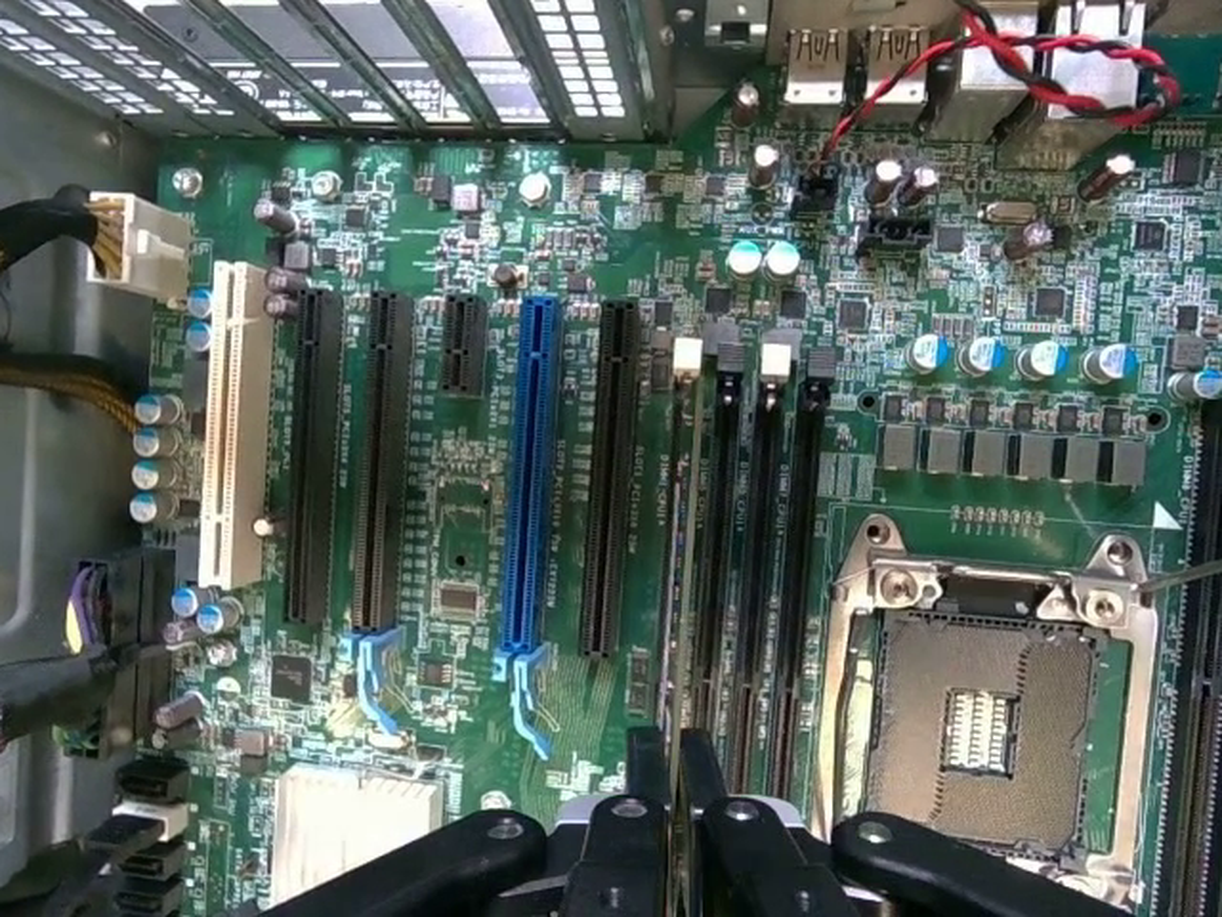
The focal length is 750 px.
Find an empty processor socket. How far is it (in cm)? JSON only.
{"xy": [984, 707], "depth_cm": 18.4}
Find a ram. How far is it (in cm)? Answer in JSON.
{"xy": [676, 575], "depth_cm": 19.3}
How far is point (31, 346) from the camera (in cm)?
18.4
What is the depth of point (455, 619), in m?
0.204
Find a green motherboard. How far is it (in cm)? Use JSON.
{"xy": [461, 556], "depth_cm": 20.3}
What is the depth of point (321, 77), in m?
0.172
